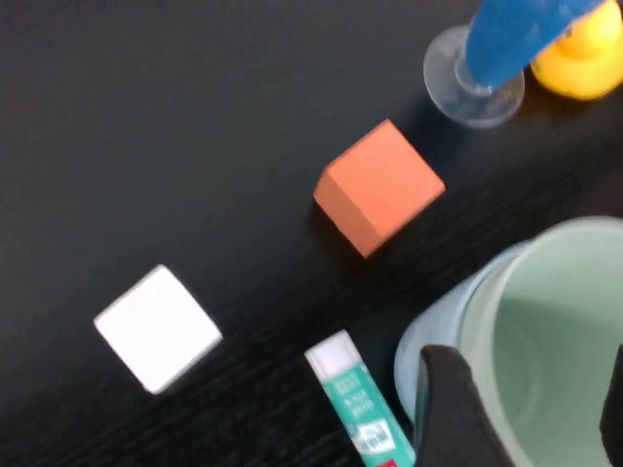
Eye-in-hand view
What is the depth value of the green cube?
Not in frame
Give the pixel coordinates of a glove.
Glove not found
What depth would a depth sensor at the camera report for pixel column 311, row 134?
30.6 cm
Any orange cube in view? Reply YES or NO.
YES
Does pixel column 121, row 109 lie farther from the camera than the green cup at column 556, row 322? Reply YES or NO.
YES
From where this photo was taken, how far away is pixel column 213, row 43?
31.5 cm
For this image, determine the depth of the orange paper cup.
Not in view
